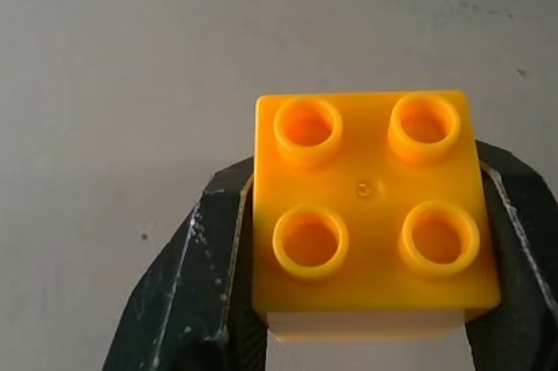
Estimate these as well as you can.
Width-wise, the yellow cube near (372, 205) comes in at 3 cm.
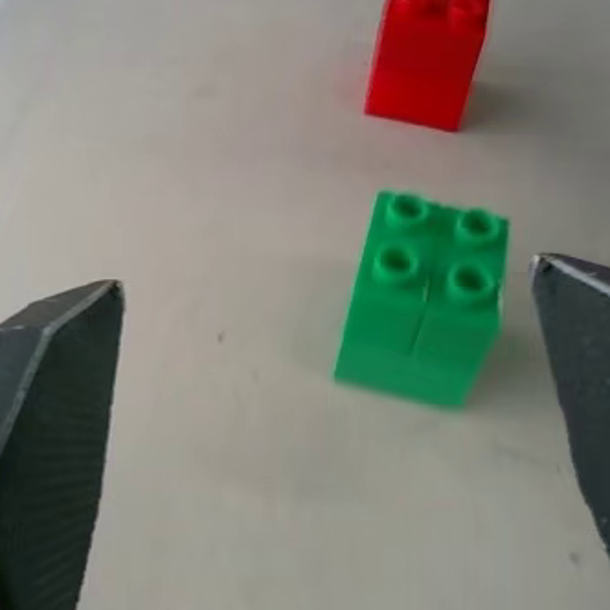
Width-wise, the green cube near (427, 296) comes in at 3 cm.
